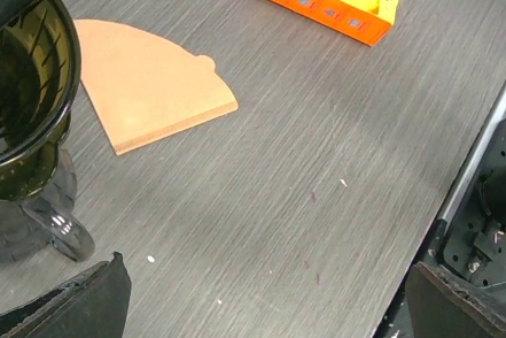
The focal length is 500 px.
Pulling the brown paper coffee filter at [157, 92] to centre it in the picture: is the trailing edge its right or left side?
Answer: Left.
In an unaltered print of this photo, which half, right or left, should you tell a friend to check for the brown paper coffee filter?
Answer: Left.
